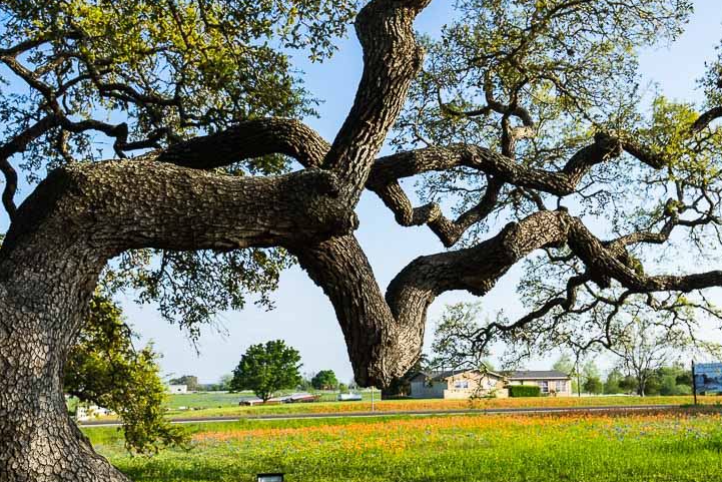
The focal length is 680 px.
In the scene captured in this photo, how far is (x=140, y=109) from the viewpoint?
33.1 feet

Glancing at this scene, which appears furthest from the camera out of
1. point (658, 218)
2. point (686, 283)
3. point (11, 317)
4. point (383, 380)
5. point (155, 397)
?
point (155, 397)

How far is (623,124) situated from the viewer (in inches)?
390

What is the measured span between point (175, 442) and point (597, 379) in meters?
56.1

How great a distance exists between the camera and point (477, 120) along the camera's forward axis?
10.6m

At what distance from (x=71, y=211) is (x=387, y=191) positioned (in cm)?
299

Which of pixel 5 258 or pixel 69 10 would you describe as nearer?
pixel 5 258

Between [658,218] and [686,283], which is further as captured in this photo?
[658,218]

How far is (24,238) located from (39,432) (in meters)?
1.31

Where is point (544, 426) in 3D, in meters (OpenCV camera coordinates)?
(5.80, 5.84, 21.15)

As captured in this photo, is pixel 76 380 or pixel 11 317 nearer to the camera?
pixel 11 317

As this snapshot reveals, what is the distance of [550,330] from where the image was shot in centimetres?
1035

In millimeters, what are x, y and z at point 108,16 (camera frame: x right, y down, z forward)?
(-3343, -2984, 9130)

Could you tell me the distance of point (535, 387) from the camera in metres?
58.3

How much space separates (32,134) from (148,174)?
5281mm

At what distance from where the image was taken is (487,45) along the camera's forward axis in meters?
10.1

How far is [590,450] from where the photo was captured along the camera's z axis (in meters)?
14.3

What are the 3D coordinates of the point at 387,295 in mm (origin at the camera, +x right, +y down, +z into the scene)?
(229, 461, 5787)

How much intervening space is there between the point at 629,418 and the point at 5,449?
23.3 meters

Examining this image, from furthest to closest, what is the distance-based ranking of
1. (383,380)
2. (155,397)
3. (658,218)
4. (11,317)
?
(155,397) > (658,218) > (383,380) > (11,317)

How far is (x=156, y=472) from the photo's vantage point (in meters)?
14.9

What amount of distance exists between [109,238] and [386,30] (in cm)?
275

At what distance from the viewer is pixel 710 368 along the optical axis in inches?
1633
